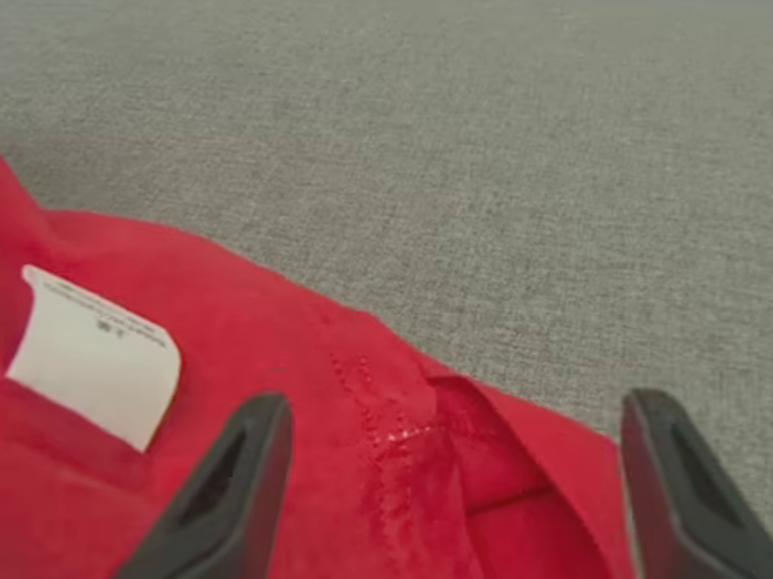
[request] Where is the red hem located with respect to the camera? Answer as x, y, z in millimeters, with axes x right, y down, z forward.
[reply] (12, 43, 146)
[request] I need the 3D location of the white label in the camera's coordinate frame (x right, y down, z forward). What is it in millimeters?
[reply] (-53, 3, 125)
